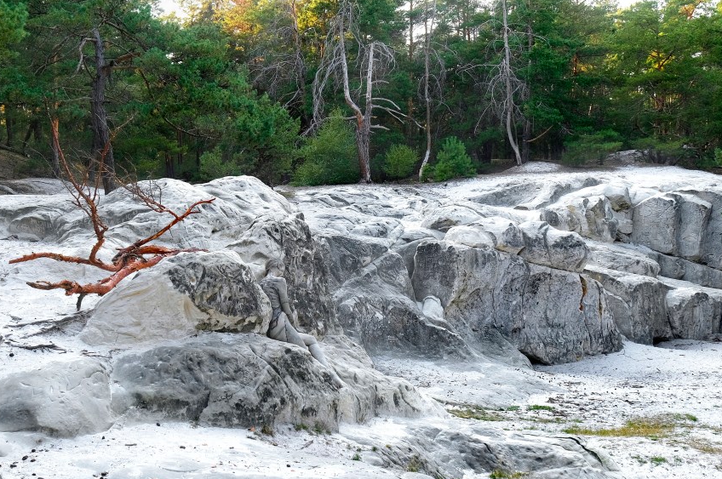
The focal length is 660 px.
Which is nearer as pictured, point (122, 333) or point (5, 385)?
point (5, 385)

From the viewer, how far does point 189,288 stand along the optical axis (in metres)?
7.37

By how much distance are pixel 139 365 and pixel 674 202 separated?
70.0 feet

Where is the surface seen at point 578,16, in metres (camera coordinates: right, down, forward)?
(13.75, -14.11, 41.56)

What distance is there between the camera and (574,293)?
58.2 ft

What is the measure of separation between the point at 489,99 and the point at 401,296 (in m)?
24.3

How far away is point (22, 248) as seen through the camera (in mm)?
11009

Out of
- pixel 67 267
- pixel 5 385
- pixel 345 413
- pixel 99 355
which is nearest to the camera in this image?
pixel 5 385

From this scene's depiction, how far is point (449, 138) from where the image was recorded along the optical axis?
31.8 meters

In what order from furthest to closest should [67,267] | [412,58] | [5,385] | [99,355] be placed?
[412,58]
[67,267]
[99,355]
[5,385]

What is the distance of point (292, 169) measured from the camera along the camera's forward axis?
3071 cm

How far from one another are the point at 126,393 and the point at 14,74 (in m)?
15.5

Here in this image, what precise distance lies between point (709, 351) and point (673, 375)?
365 cm

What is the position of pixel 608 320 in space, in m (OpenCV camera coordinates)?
(6.82, 2.23, 18.14)

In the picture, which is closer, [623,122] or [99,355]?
[99,355]

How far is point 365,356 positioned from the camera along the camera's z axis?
35.0 ft

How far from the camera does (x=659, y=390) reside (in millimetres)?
13898

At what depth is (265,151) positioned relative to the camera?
86.2 ft

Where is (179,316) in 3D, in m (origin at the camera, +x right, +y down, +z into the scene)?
(-2.04, 0.86, 7.35)

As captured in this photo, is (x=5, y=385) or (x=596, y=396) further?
(x=596, y=396)

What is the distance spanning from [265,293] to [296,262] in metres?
2.37

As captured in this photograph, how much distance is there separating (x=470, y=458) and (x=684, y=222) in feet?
60.9

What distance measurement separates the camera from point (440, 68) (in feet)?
123
